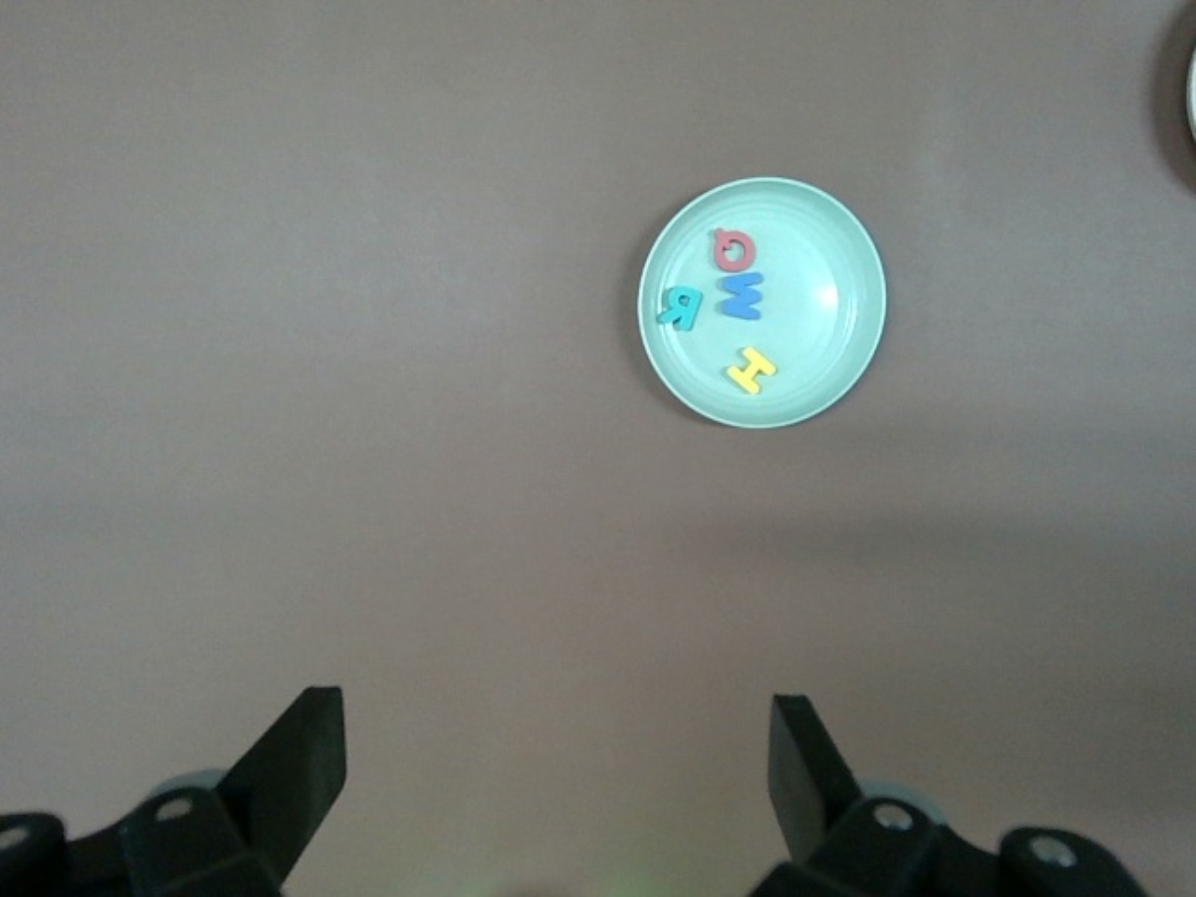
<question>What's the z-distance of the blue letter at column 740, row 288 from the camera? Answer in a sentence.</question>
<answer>I'd estimate 60.1 cm.</answer>
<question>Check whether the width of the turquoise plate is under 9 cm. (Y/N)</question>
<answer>N.</answer>
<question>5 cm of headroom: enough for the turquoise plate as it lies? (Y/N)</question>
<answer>Y.</answer>
